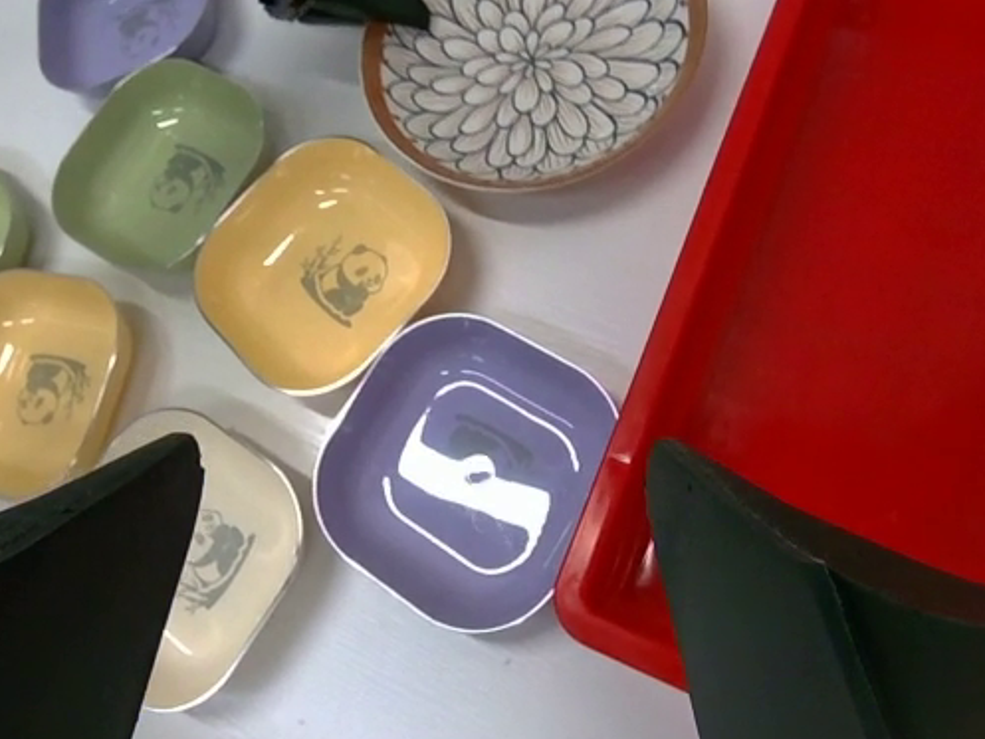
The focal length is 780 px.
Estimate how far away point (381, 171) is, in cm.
46.4
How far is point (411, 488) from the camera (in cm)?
42.6
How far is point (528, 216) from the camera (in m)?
0.457
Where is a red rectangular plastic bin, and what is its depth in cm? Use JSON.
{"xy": [857, 345], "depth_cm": 38.2}
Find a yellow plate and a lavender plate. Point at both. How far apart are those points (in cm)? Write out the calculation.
Yellow plate: at (328, 252), depth ≈ 48.7 cm
Lavender plate: at (460, 458), depth ≈ 42.4 cm
Offset across the image ≈ 14.6 cm
Depth offset = 48.7 − 42.4 = 6.3 cm
Straight-line distance = √(offset across the image² + depth offset²) = √(14.6² + 6.3²) = 15.9 cm
